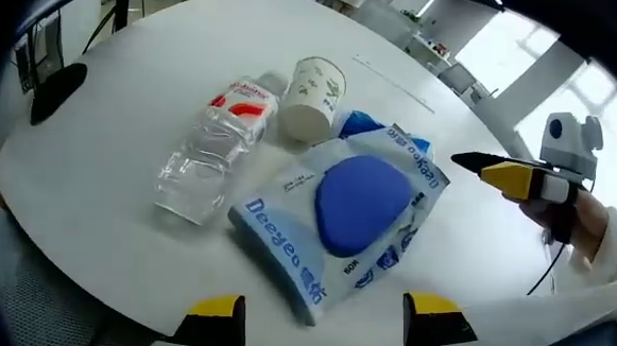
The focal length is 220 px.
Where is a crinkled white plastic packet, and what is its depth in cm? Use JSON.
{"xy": [276, 217], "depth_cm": 16.6}
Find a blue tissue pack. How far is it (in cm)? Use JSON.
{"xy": [330, 238], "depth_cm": 17.3}
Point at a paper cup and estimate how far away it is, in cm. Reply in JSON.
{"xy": [315, 91], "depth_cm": 20.2}
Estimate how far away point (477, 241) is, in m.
0.34
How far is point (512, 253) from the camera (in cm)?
43.0
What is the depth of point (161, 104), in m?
0.18
